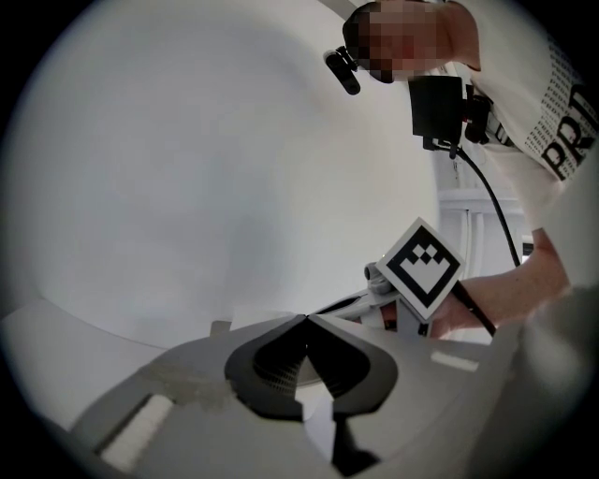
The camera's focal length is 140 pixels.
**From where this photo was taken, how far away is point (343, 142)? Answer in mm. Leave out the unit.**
292

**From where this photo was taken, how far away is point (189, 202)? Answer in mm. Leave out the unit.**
153

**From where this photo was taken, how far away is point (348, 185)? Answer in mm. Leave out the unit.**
306

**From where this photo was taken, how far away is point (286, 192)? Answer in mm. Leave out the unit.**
227

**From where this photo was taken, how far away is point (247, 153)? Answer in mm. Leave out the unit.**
188

